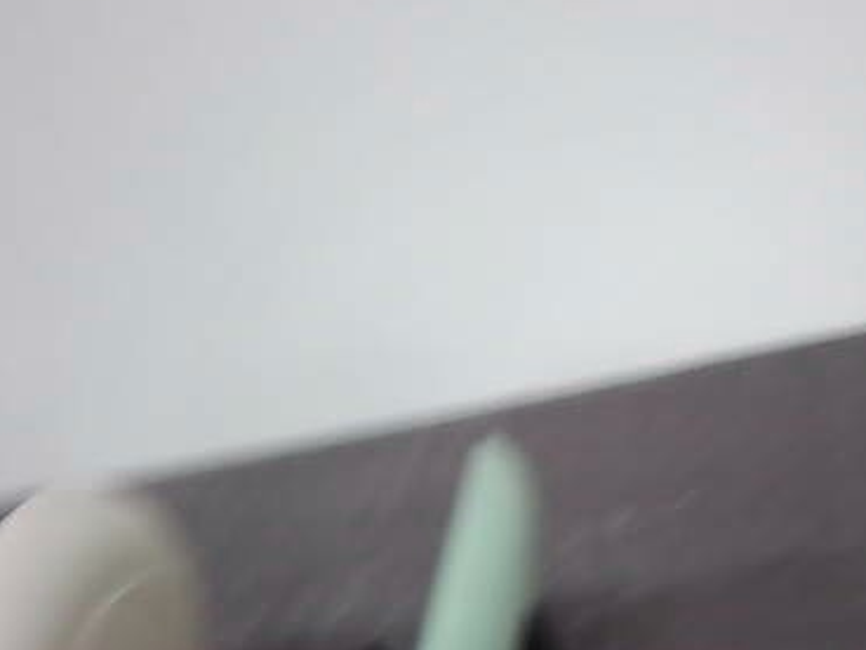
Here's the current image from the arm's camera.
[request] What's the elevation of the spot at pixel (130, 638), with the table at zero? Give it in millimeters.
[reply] 124 mm.
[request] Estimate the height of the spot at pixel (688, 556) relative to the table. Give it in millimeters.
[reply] 0 mm.
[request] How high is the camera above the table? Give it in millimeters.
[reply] 351 mm.
